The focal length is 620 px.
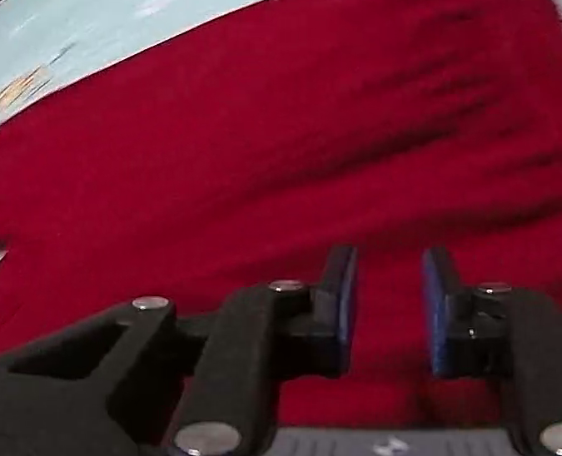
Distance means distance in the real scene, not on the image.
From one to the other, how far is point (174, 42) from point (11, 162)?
178 mm

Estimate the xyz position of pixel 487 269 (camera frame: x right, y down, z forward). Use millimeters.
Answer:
(67, 15, 196)

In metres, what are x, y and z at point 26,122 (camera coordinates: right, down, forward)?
(-0.249, -0.091, 0.560)

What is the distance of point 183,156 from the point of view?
0.350 m

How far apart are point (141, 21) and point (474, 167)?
48.9 centimetres

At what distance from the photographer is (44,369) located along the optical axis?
82mm

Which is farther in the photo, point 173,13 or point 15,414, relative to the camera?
point 173,13

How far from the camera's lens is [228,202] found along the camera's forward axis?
29.5cm

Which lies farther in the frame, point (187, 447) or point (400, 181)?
point (400, 181)

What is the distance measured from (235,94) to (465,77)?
157mm

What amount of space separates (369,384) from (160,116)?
28.2 centimetres

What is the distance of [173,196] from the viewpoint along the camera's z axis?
32.3 cm

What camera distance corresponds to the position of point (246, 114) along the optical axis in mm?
345

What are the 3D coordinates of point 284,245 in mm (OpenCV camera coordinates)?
(1, 7, 254)

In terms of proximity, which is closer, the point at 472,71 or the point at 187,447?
the point at 187,447

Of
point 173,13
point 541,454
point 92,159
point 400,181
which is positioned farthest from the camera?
point 173,13

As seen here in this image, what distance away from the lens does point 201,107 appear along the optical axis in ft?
1.257

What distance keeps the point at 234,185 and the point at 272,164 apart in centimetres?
2.2

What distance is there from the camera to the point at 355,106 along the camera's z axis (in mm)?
293

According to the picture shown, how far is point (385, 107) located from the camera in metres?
0.280

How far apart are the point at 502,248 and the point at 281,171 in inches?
4.70

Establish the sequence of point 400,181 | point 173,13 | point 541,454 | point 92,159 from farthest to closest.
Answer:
1. point 173,13
2. point 92,159
3. point 400,181
4. point 541,454

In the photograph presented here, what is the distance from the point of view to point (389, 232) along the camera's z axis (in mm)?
228
